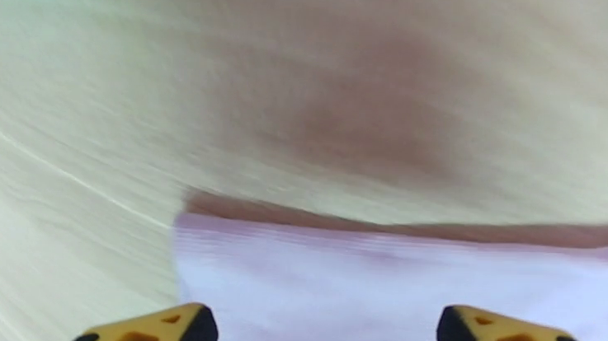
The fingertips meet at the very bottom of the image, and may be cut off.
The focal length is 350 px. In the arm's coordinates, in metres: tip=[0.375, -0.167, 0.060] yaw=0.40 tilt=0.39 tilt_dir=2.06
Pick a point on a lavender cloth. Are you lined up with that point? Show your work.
Lavender cloth: pixel (324, 313)
Spot straight below the gripper: (331, 258)
Error right in the image ~ -0.002 m
Error up in the image ~ -0.028 m
Image right, in the arm's axes = (cos(yaw), sin(yaw)) = (cos(0.40), sin(0.40)) = (0.921, 0.389)
Image up, in the arm's axes = (-sin(yaw), cos(yaw)) = (-0.389, 0.921)
Move = error right * image right + error up * image up = -0.002 * (0.921, 0.389) + (-0.028) * (-0.389, 0.921) = (0.009, -0.027) m
New position = tip + move = (0.375, -0.167) + (0.009, -0.027) = (0.384, -0.194) m
Length of the move = sqrt(0.009**2 + (-0.027)**2) = 0.028 m
Lined up (within 0.02 m)? 0.028 >= 0.02, so no
